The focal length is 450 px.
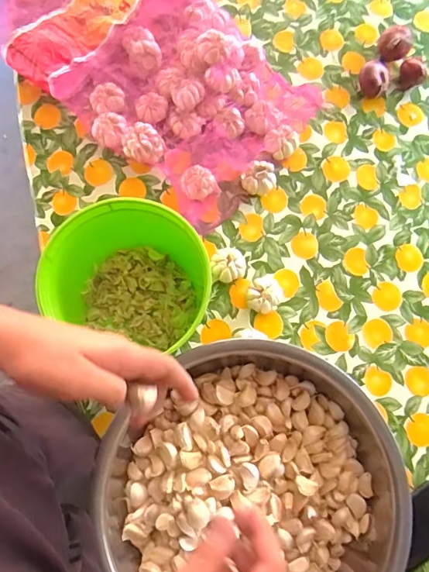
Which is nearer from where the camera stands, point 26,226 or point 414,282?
point 414,282

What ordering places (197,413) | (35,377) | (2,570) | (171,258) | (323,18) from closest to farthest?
1. (2,570)
2. (35,377)
3. (197,413)
4. (171,258)
5. (323,18)

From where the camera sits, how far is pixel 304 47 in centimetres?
84.7

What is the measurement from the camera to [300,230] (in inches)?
29.56

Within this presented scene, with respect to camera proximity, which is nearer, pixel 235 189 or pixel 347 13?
pixel 235 189

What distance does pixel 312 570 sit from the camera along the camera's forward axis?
0.568 metres

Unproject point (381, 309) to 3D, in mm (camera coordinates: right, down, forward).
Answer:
(268, 38, 724)

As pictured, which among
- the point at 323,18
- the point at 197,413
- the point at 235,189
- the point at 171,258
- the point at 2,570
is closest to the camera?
the point at 2,570

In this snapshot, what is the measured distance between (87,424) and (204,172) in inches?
16.50

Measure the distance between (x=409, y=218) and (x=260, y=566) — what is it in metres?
0.612

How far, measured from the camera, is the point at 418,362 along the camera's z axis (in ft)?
2.299

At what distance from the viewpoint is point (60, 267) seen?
1.994 feet

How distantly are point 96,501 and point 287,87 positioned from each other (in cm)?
70.4

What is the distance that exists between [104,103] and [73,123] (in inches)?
2.51

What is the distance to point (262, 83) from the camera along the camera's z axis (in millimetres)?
785

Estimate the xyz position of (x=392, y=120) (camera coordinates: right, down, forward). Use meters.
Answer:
(0.320, -0.297, 0.810)

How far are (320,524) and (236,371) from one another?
0.726ft

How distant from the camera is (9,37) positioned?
76.8cm

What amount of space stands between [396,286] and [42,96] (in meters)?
0.689

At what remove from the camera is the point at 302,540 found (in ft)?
1.866

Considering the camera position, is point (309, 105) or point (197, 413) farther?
point (309, 105)

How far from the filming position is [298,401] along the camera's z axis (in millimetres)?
610

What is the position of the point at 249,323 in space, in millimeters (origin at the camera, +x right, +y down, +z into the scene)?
(55, 58, 699)
